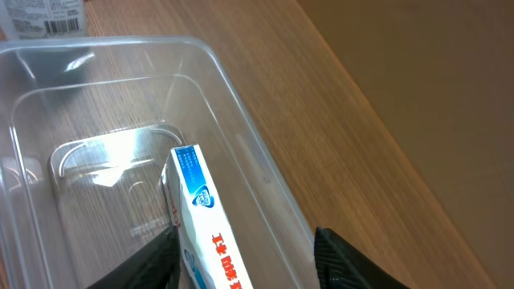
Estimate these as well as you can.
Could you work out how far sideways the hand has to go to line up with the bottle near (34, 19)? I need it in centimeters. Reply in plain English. Measured left/right from the fingertips, the bottle near (34, 19) sits 18.0 cm left.
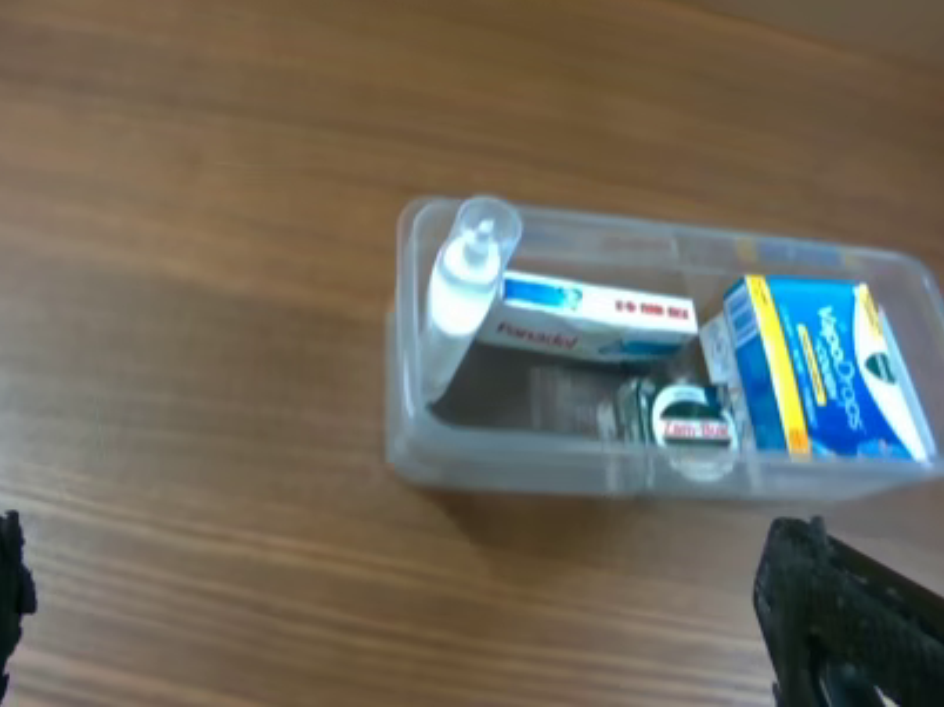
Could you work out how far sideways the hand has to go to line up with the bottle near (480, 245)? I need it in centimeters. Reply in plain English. Measured left/right from the fingertips, the bottle near (480, 245) sits 3.7 cm right.
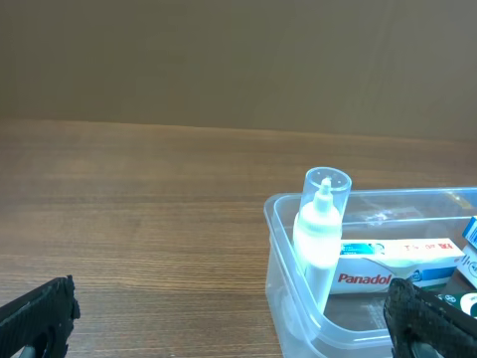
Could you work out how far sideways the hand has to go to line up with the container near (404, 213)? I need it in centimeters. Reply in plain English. Measured left/right from the fingertips, the container near (404, 213) sits 17.0 cm right.
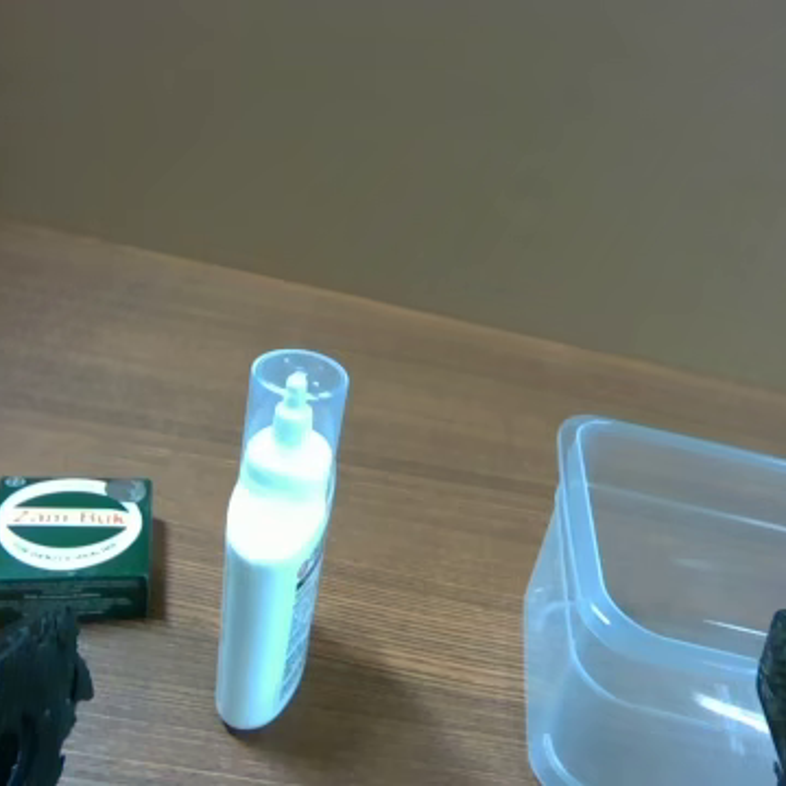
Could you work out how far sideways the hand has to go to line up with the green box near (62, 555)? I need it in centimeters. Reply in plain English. Measured left/right from the fingertips, the green box near (62, 555) sits 14.2 cm left.
